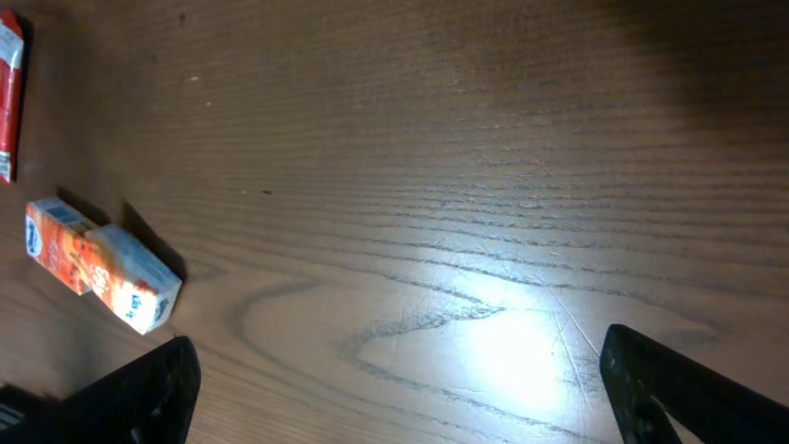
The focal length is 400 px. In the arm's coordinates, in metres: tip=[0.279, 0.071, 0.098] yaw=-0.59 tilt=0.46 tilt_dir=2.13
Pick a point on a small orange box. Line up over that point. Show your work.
Small orange box: pixel (56, 223)
Where the gripper would land: (486, 242)
Gap right in the image: about -0.334 m
Gap up in the image: about -0.023 m (measured parallel to the ground, though from here the point appears above the landing spot)
Image right, in the arm's axes = (cos(yaw), sin(yaw)) = (cos(-0.59), sin(-0.59)) = (0.831, -0.556)
Image up, in the arm's axes = (-sin(yaw), cos(yaw)) = (0.556, 0.831)
Move = gap right * image right + gap up * image up = -0.334 * (0.831, -0.556) + (-0.023) * (0.556, 0.831) = (-0.290, 0.167) m
Target = tip + move = (0.279, 0.071) + (-0.290, 0.167) = (-0.011, 0.238) m
Distance to move = sqrt((-0.290)^2 + 0.167^2) = 0.335 m
Lined up to begin with (within 0.02 m)? 0.335 >= 0.02, so no
